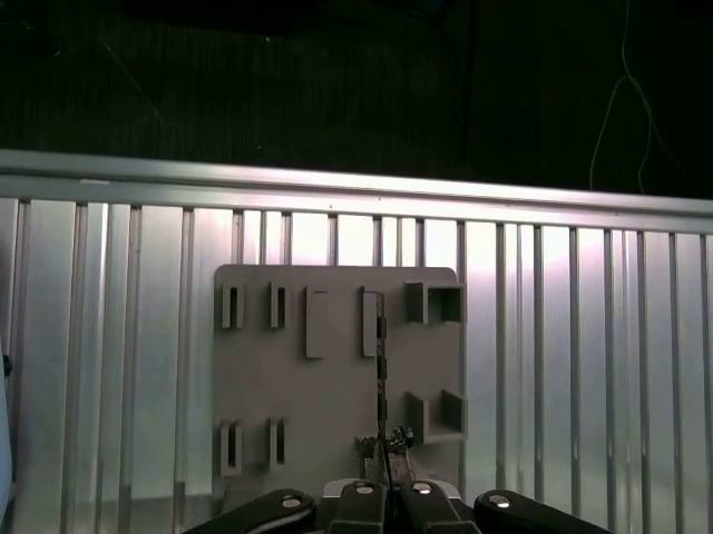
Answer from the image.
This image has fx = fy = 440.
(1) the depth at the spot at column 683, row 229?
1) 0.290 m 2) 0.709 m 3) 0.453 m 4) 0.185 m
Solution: 3) 0.453 m
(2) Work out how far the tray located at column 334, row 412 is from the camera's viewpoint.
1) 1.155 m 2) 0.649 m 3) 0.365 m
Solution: 3) 0.365 m
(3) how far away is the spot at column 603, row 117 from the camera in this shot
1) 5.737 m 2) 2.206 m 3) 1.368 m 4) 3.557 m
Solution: 3) 1.368 m
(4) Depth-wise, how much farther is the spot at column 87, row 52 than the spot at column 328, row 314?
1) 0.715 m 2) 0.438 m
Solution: 1) 0.715 m
